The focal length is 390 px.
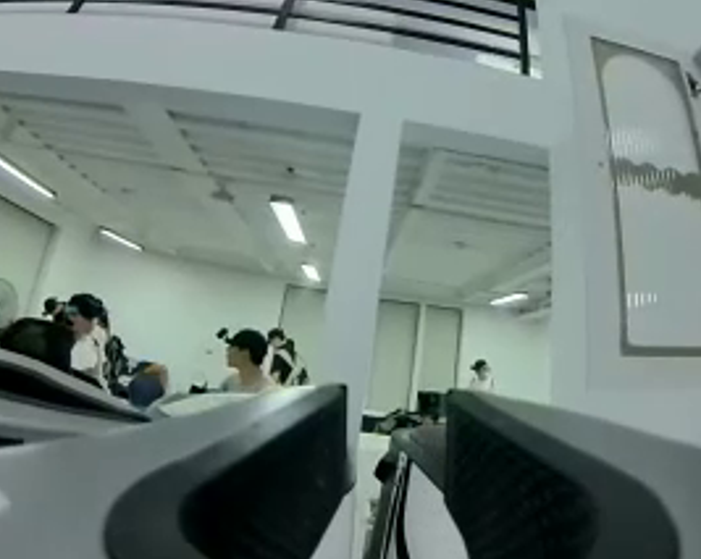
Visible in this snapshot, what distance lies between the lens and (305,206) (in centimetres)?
366.1

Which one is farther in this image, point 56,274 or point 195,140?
point 56,274

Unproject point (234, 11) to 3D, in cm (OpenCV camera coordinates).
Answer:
(-75.7, -160.0, 205.0)

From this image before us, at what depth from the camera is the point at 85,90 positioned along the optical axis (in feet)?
6.261

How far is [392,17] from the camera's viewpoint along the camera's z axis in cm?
206.4

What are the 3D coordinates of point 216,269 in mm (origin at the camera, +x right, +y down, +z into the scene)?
(-2156, -129, 6341)

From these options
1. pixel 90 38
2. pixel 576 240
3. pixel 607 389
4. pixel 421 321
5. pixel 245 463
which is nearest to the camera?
pixel 245 463

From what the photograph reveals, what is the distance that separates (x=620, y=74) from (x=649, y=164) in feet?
0.587

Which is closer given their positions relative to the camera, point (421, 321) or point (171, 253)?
point (171, 253)

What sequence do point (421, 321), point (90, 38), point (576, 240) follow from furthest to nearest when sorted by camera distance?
point (421, 321) > point (90, 38) > point (576, 240)

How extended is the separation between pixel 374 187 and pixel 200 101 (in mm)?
1024

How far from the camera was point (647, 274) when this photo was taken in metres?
0.471

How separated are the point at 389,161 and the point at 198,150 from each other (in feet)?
6.284

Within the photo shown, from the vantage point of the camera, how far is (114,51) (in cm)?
176.8

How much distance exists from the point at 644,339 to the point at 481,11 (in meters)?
2.460

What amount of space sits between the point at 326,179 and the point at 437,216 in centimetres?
102.8

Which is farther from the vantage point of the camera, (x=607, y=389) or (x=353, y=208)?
(x=353, y=208)

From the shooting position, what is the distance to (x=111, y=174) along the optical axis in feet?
12.018

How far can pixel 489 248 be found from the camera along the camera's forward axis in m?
4.088

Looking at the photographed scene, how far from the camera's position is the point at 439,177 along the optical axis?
8.071ft

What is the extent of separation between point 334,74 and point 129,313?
19.591ft

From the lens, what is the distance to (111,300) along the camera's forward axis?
6.270 meters

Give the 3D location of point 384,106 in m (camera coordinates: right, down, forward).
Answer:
(0.152, -0.812, 1.735)
